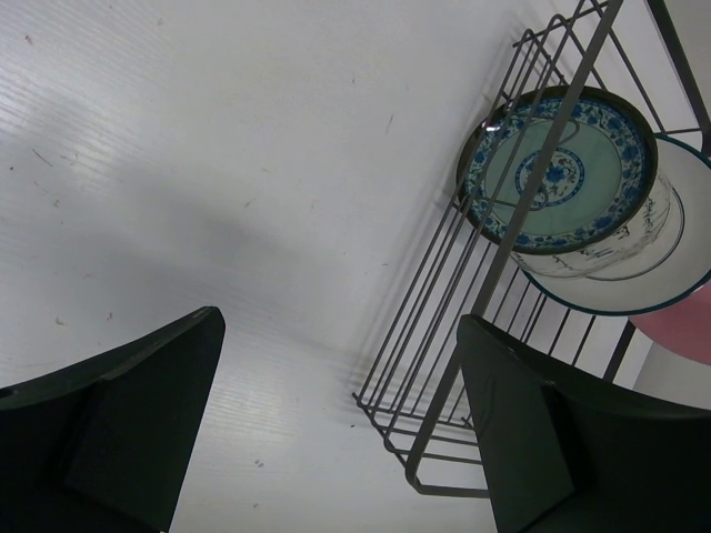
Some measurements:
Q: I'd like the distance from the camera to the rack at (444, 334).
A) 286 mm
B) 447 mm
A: B
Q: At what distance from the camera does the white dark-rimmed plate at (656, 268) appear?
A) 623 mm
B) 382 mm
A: B
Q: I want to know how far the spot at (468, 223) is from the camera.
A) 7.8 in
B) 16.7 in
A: B
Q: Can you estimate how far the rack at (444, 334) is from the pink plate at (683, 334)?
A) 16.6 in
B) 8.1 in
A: B
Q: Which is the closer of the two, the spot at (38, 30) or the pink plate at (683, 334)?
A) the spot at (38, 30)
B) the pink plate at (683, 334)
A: A
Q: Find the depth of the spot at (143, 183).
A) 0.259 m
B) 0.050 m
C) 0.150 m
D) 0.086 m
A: A
